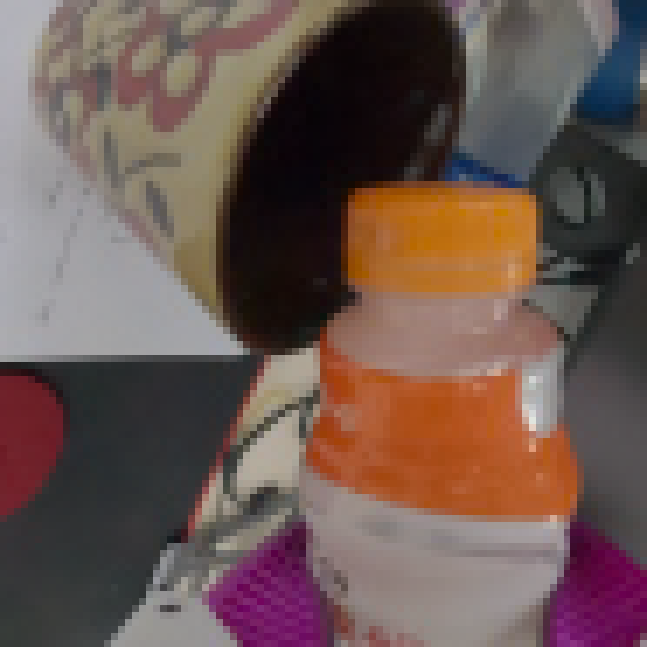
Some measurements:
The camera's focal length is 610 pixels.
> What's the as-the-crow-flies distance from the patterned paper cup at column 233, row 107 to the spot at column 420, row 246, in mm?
approximately 38 mm
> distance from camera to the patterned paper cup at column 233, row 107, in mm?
approximately 95 mm
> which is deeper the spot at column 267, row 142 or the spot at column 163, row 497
the spot at column 163, row 497
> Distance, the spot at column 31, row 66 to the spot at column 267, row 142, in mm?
approximately 78 mm
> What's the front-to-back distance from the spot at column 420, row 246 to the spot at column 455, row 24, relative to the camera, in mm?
approximately 26 mm
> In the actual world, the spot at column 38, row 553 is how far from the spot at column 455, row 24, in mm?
approximately 325 mm
